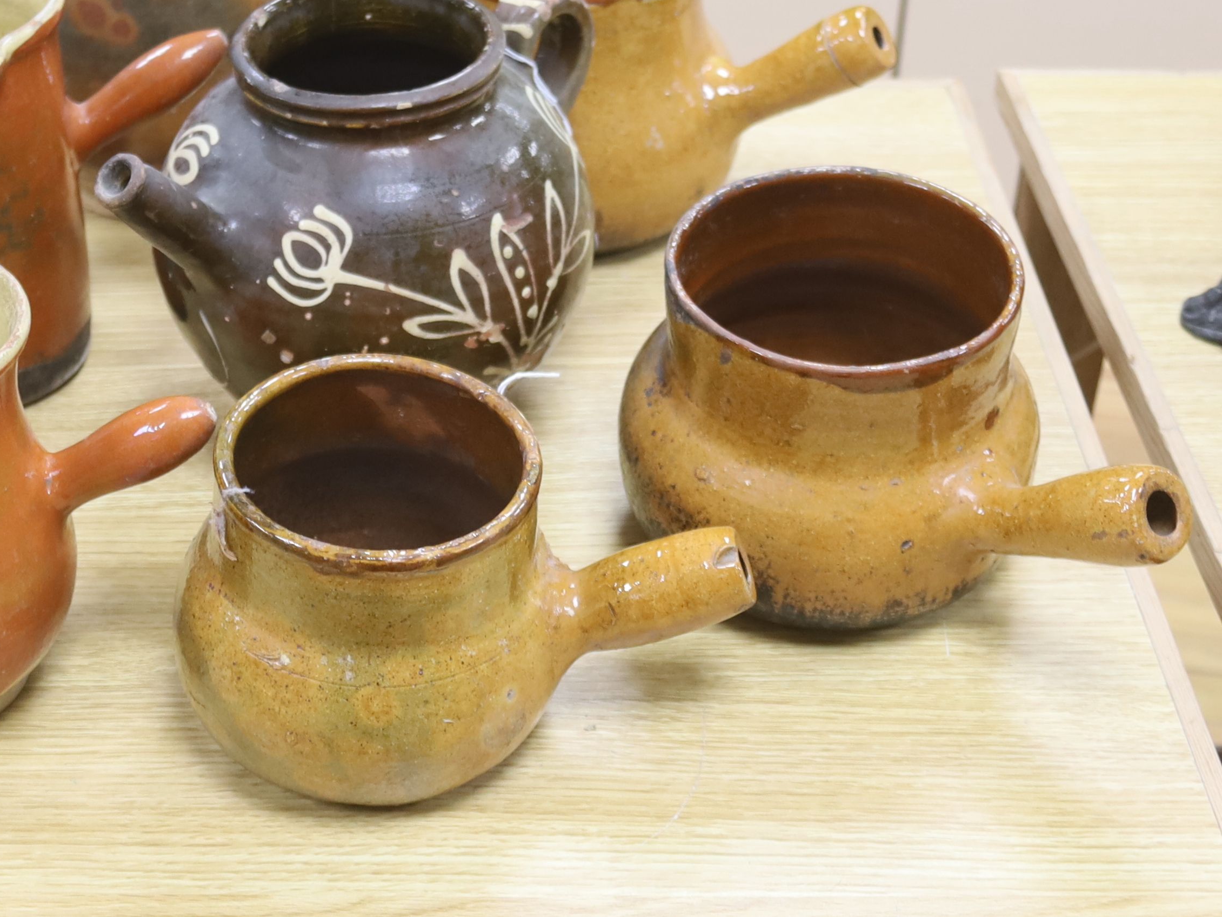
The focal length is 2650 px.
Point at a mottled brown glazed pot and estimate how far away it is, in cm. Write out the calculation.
Position in the image: (862, 401)
Edges: (667, 263), (1136, 564)
Apparent size = sqrt((1136 - 667)^2 + (564 - 263)^2) = 557 px
Real size ≈ 22.2 cm
Depth = focal length * real size / apparent size = 2650 * 22.2 / 557 = 105.6 cm
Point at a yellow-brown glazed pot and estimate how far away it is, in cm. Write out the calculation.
Position in the image: (400, 583)
Edges: (187, 583), (753, 587)
Apparent size = sqrt((753 - 187)^2 + (587 - 583)^2) = 566 px
Real size ≈ 21.0 cm
Depth = focal length * real size / apparent size = 2650 * 21.0 / 566 = 98.3 cm
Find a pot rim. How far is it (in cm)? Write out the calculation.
Position in the image: (830, 369)
Edges: (663, 261), (1020, 307)
Apparent size = sqrt((1020 - 663)^2 + (307 - 261)^2) = 360 px
Real size ≈ 13.8 cm
Depth = focal length * real size / apparent size = 2650 * 13.8 / 360 = 101.6 cm
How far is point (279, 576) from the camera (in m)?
0.957
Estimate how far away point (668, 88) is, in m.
1.282
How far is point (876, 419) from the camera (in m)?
1.022
